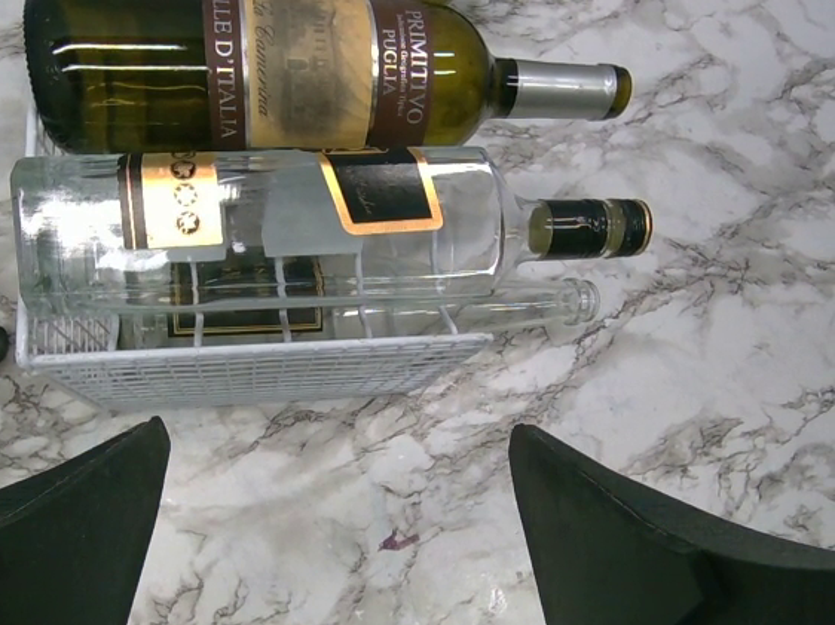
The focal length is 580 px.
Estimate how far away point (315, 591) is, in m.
0.368
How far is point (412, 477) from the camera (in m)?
0.394
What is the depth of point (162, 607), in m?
0.351
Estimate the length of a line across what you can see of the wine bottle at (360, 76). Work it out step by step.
Physical span ≈ 28.9 cm
Endpoints: (30, 76), (629, 76)
Span in the image = 629 − 30 = 599 px
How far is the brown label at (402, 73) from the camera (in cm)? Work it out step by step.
Physical span ≈ 2.4 cm
Endpoints: (379, 73), (431, 74)
Span in the image = √((431 − 379)² + (74 − 73)²) = 52 px
Distance = focal length × physical span / span in the image = 580 × 2.4 / 52 = 26.8 cm
